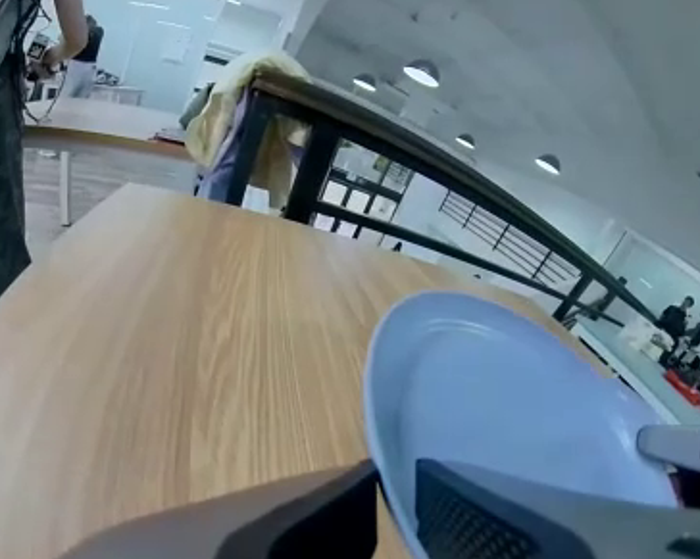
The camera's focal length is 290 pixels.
Input: Find the depth of the plate at pixel (518,402).
Options: 0.28 m | 0.16 m
Output: 0.16 m
Input: How much distance separates the camera from the spot at (249,73)?
Options: 0.51 m | 0.90 m | 1.61 m
Output: 0.51 m
Input: How much extra distance from the camera does the spot at (485,252) have compared with the spot at (472,81)?
Options: 2.76 m | 1.69 m | 0.63 m | 1.03 m
Output: 1.69 m
